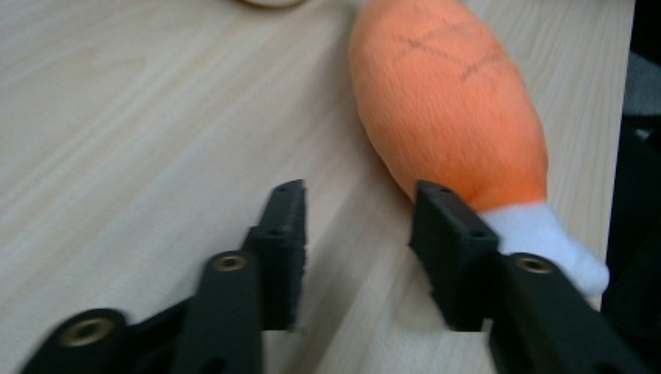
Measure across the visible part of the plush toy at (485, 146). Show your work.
Actual size: about 5.5 cm
Edges: (400, 184), (538, 123)
Apparent size = sqrt((538 - 400)^2 + (184 - 123)^2) = 151 px
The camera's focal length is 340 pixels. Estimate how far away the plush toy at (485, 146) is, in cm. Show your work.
Depth = focal length * actual size / apparent size = 340 * 5.5 / 151 = 12.4 cm
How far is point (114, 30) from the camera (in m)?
0.168
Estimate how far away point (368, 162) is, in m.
0.161
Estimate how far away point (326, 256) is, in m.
0.137
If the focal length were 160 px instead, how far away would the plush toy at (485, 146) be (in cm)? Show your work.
Depth = focal length * actual size / apparent size = 160 * 5.5 / 151 = 5.8 cm
